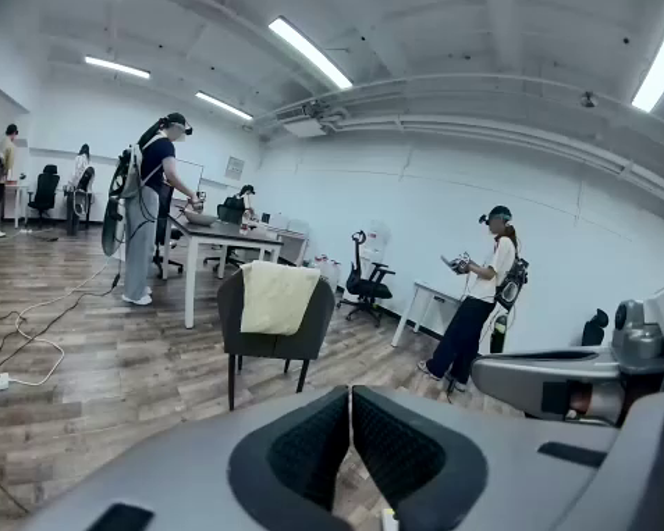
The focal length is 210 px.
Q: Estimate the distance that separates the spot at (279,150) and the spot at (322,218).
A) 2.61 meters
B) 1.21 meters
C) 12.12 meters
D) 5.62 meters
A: A
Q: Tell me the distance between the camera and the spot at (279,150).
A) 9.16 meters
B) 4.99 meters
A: B
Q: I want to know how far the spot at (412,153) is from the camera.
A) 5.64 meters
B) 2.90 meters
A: B
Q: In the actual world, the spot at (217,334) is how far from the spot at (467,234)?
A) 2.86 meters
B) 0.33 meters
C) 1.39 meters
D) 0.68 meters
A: A
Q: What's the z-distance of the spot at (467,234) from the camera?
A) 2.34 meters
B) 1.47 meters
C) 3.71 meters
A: A
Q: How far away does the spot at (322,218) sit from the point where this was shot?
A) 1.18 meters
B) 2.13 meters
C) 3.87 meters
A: C
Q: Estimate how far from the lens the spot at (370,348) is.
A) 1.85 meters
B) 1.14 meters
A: A
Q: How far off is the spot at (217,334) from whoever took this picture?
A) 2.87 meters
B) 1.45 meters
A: B
